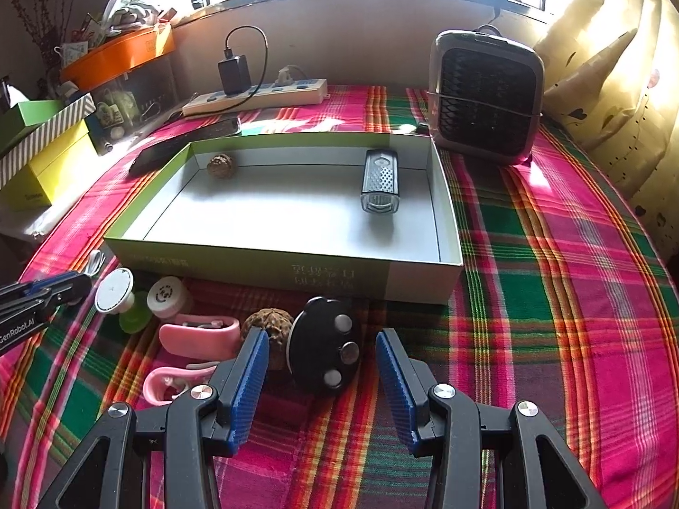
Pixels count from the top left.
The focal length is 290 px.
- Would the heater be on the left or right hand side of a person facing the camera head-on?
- left
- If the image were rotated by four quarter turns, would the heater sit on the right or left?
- right
